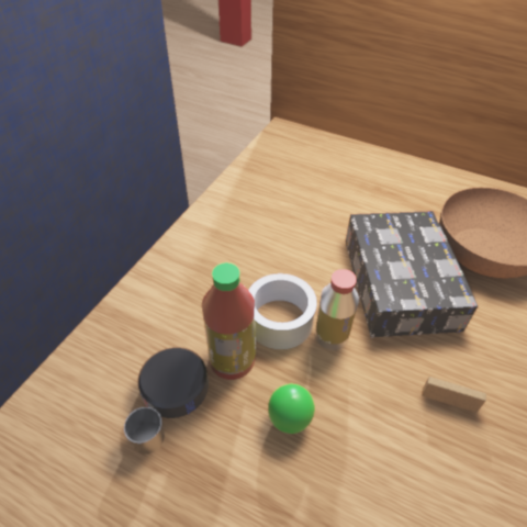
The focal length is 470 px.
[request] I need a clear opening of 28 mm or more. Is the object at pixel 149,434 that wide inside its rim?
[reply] yes
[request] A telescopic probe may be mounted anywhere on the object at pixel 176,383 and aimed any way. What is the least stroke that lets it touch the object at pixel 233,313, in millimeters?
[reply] approx. 9 mm
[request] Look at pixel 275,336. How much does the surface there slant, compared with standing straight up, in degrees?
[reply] approx. 0°
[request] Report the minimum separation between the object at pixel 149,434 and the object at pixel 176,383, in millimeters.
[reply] approx. 6 mm
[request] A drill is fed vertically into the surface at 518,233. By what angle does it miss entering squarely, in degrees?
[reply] approx. 46°
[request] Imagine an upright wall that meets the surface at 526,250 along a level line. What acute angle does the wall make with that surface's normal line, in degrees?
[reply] approx. 42°
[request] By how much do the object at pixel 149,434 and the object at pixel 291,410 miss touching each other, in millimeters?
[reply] approx. 123 mm
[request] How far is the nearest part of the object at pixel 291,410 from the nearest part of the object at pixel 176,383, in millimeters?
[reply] approx. 81 mm
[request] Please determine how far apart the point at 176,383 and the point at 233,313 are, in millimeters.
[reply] approx. 128 mm
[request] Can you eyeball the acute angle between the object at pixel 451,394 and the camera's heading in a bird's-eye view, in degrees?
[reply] approx. 71°
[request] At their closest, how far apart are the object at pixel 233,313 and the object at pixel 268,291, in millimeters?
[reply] approx. 13 mm
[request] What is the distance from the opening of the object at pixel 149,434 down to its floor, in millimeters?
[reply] approx. 35 mm
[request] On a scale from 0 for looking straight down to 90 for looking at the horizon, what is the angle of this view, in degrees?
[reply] approx. 42°
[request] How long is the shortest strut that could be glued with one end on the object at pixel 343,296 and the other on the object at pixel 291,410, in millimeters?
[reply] approx. 86 mm
